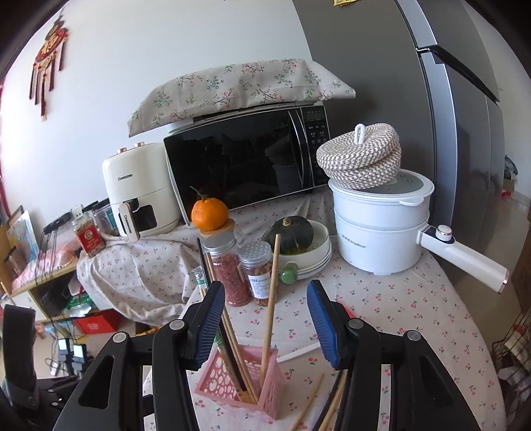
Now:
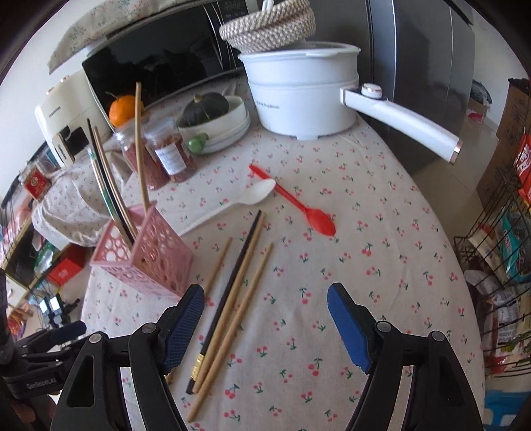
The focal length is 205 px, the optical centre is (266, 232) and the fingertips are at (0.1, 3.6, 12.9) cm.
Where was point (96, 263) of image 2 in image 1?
[199, 392]
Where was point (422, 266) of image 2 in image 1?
[469, 382]
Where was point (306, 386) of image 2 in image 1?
out of view
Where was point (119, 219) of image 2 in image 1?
[226, 352]
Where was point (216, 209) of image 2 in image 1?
[309, 345]
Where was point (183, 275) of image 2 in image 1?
[279, 403]
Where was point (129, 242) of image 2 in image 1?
[235, 377]
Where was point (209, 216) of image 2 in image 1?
[302, 352]
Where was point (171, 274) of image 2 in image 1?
[273, 405]
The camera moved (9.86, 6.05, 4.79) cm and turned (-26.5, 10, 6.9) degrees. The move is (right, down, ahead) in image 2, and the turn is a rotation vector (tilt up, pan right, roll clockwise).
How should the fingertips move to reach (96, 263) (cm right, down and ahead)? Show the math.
In image 1: (199, 392)
Lens distortion: too large to triangulate
Depth by eye ≈ 15.9 cm
Right of the camera ≈ -18.2 cm
Down from the camera ≈ 3.3 cm
Offset = (right, down, depth) − fingertips = (-18.2, 3.3, 15.9) − (0.1, 3.6, 12.9) = (-18.3, -0.3, 3.0) cm
Between the fingers? no
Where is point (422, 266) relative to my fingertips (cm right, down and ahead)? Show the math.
In image 1: (469, 382)
Lens distortion: too large to triangulate
Depth by eye ≈ 19.3 cm
Right of the camera ≈ 19.0 cm
Down from the camera ≈ 4.2 cm
Offset = (right, down, depth) − fingertips = (19.0, 4.2, 19.3) − (0.1, 3.6, 12.9) = (18.9, 0.6, 6.4) cm
Between the fingers? no
